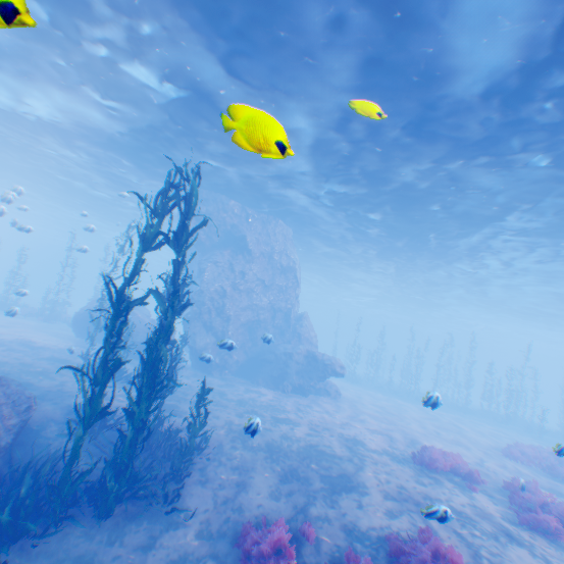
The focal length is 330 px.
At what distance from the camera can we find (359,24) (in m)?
9.19

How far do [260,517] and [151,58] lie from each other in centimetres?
1554

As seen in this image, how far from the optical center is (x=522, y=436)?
2684 cm

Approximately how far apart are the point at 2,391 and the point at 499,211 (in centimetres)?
2198

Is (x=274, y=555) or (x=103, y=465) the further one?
(x=103, y=465)

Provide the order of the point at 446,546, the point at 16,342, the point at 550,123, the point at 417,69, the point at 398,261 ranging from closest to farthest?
the point at 446,546 < the point at 417,69 < the point at 550,123 < the point at 16,342 < the point at 398,261

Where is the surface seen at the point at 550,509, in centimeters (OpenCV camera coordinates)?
(843, 715, 1006)

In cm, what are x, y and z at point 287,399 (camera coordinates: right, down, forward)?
(32, 708, 1963)

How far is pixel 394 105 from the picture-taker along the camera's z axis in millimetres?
11798

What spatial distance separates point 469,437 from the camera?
830 inches

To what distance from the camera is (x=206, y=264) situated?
23.3m

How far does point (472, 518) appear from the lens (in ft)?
30.2

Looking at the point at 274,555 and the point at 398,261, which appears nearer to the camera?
the point at 274,555

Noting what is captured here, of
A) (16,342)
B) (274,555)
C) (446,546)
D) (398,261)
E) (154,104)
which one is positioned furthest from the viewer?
(398,261)

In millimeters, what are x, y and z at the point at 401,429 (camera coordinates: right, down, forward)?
(6840, 8469, 18509)

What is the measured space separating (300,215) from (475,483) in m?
19.0

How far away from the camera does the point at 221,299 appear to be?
22.5m

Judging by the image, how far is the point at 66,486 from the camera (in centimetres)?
721

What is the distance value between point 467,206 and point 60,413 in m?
20.3

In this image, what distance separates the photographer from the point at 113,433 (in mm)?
10581

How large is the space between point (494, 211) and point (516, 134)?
664 cm

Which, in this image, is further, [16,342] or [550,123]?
[16,342]

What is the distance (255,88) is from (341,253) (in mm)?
21707
